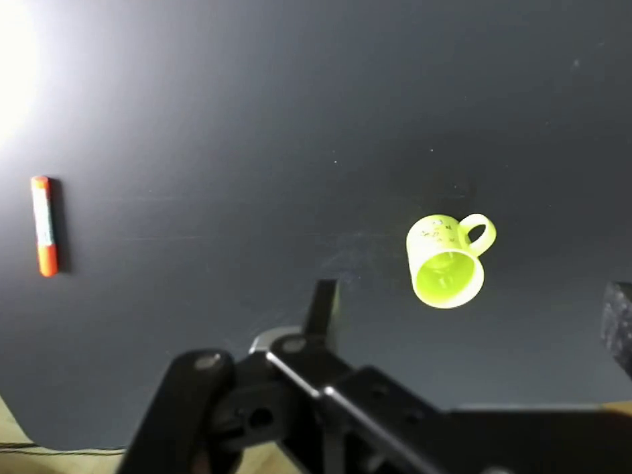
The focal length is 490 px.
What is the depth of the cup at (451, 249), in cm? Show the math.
Actual size ≈ 12.2 cm
Edges: (451, 215), (452, 307)
Size in pixels = √((452 - 451)² + (307 - 215)²) = 92 px
Distance = focal length · actual size / size in pixels = 490 · 12.2 / 92 = 65.0 cm
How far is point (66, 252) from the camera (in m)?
0.67
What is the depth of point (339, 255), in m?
0.69
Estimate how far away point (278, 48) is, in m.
0.55
